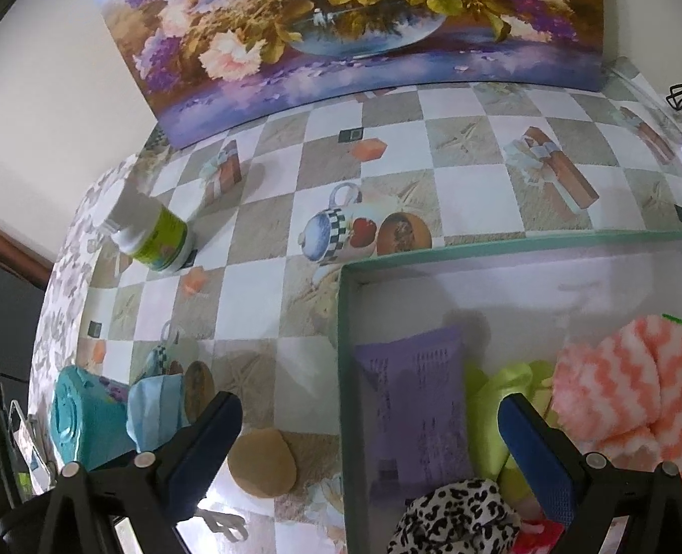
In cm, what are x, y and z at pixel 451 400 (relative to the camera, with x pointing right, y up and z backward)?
(5.7, -6.4, -14.4)

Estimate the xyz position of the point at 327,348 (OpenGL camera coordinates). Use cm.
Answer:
(-0.9, -4.9, -20.7)

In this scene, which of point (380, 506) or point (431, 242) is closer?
point (380, 506)

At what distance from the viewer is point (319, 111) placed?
325mm

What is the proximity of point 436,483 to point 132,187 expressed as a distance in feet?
1.026

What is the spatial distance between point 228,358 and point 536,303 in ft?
0.750

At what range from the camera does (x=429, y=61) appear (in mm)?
275

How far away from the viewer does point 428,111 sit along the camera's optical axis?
0.894ft

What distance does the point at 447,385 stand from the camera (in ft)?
0.479

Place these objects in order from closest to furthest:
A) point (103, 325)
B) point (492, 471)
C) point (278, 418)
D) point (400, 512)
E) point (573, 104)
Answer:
point (492, 471) < point (400, 512) < point (278, 418) < point (573, 104) < point (103, 325)

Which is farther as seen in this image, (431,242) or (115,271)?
(115,271)

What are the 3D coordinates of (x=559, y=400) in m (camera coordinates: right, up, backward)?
(0.116, -0.064, -0.124)

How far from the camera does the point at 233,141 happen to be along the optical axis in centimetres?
35.5

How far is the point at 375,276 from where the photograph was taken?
0.668 feet

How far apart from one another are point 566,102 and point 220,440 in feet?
1.345

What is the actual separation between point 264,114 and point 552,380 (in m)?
0.409

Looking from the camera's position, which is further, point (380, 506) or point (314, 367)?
point (314, 367)

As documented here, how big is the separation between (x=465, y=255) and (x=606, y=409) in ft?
0.403

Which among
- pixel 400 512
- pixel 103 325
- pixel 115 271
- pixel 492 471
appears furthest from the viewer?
pixel 115 271

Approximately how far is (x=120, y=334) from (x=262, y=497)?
0.246 m

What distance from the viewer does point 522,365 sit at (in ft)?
0.435

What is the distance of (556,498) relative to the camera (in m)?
0.051

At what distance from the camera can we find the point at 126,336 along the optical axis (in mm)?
280
